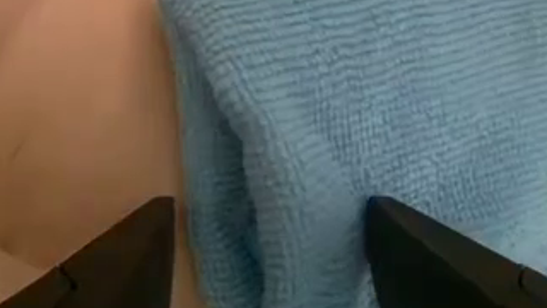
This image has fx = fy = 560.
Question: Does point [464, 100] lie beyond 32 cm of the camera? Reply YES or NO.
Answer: NO

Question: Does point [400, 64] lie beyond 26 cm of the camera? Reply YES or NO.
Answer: NO

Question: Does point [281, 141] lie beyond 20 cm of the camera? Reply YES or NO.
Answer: NO

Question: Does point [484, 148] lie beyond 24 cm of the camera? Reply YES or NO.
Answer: NO

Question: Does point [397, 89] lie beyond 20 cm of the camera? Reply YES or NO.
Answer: NO

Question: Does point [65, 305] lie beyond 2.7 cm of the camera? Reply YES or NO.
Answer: YES

